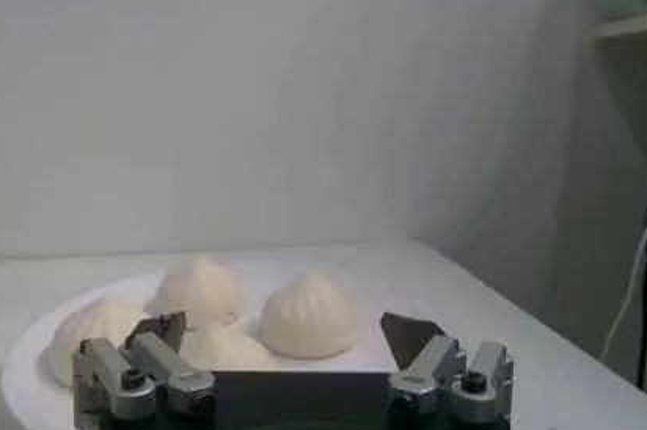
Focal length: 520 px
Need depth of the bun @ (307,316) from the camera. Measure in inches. around 15 inches
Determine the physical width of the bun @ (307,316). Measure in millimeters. around 72 millimeters
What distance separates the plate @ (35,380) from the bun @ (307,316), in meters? around 0.19 meters
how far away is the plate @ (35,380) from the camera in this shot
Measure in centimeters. around 34 centimeters
